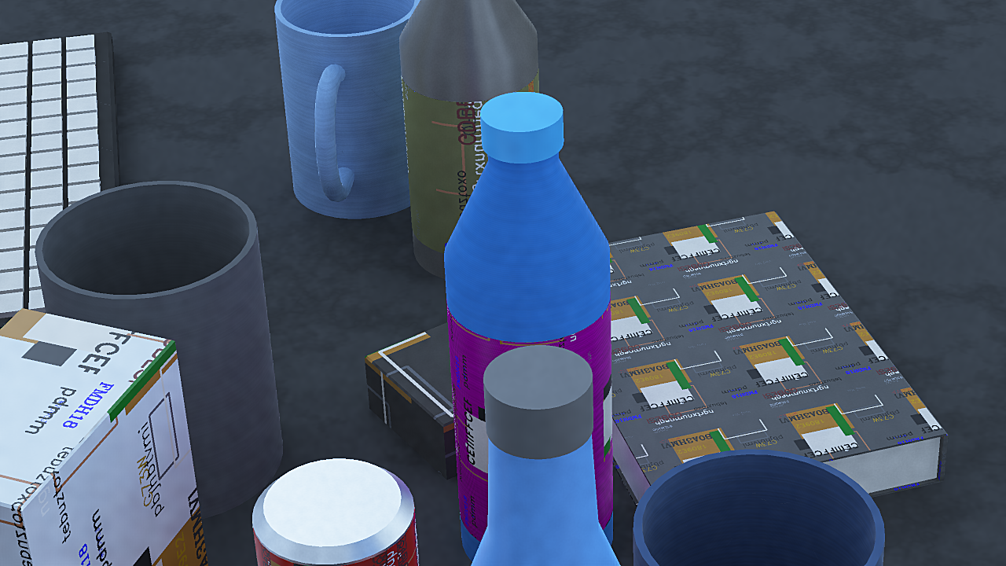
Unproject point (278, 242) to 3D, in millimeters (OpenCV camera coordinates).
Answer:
(-113, -20, 1090)

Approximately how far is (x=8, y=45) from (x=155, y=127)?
11.9cm

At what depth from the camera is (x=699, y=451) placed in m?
0.895

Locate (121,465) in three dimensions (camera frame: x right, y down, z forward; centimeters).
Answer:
(-12.7, 6.1, 71.9)

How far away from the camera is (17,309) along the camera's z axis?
1.018m

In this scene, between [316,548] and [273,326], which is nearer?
[316,548]

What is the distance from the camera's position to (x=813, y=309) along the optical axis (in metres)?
0.978

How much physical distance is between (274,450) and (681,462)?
0.578ft

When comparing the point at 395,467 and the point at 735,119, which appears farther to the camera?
the point at 735,119

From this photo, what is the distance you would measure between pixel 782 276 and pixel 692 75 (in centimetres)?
24.9

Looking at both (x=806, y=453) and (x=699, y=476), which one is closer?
(x=699, y=476)

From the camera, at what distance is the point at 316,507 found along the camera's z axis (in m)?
0.703

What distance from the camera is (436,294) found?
104.5 centimetres

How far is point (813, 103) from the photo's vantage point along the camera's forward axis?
3.901 ft

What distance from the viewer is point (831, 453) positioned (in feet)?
2.922

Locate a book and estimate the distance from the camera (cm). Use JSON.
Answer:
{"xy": [753, 362], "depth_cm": 94.5}

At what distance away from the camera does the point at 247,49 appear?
1269 mm

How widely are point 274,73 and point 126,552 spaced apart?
0.551 meters
